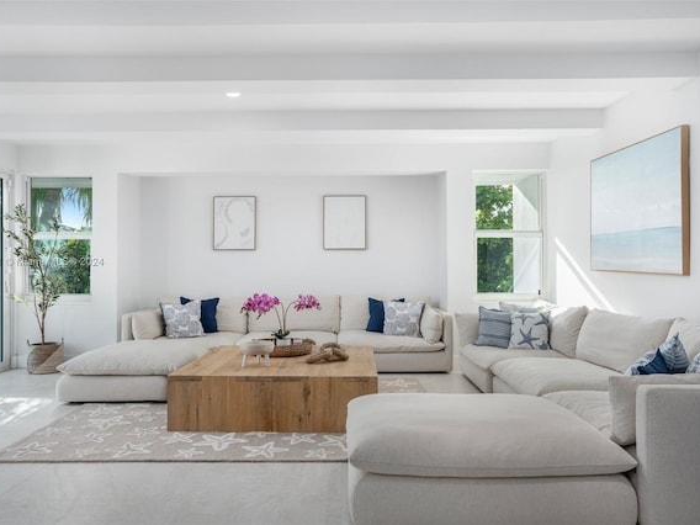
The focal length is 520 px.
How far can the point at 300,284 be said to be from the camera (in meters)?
6.25

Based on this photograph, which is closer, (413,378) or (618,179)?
(618,179)

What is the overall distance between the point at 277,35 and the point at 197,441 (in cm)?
257

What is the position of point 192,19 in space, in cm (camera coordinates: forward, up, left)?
(282, 134, 86)

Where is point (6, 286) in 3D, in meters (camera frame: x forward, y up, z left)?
(5.60, -0.26, 3.78)

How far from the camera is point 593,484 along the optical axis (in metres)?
2.07

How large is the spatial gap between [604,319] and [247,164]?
3.84 metres

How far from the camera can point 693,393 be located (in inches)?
80.9

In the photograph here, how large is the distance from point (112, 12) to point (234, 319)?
3.65 metres

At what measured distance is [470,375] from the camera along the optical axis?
15.9ft

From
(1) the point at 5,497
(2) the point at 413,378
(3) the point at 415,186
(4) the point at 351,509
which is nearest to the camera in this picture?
(4) the point at 351,509

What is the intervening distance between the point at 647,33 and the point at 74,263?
228 inches

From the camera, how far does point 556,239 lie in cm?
554

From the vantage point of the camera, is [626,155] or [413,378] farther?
[413,378]

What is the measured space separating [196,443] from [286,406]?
0.63 m

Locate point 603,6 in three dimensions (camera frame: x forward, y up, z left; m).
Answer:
(2.85, 1.40, -1.39)

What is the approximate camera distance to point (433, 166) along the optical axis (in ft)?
18.8

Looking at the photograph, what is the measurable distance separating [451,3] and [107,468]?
3.23 m

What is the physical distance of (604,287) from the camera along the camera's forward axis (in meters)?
4.58

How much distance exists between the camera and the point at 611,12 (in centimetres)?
286

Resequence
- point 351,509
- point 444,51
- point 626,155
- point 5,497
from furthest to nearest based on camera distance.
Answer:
point 626,155
point 444,51
point 5,497
point 351,509

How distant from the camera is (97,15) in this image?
2806 mm

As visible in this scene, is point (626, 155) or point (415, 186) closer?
point (626, 155)
